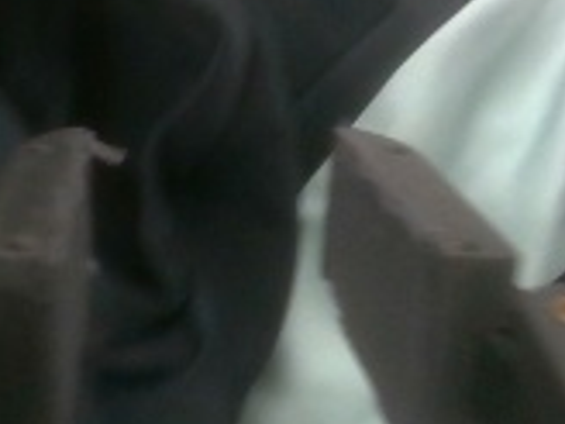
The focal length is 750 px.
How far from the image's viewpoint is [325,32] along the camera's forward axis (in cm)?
23.6

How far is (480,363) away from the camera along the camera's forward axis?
7.7 cm

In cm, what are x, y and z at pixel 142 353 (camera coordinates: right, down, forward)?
(-3.2, 3.2, 17.1)

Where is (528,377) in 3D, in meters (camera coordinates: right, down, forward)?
(0.021, 0.014, 0.071)

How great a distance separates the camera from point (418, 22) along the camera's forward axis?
0.23 meters

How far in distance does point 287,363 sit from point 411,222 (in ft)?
0.38

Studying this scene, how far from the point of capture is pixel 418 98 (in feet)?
0.70

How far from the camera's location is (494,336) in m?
0.08

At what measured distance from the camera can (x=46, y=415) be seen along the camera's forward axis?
0.07 m

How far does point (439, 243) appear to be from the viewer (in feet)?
0.25

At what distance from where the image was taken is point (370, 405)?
7.31 inches

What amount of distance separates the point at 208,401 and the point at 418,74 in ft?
0.35

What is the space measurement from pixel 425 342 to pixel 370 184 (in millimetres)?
20

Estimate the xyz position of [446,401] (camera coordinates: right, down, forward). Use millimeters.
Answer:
(15, 18, 77)

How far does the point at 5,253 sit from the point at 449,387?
4.4 centimetres

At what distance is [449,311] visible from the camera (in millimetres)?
75
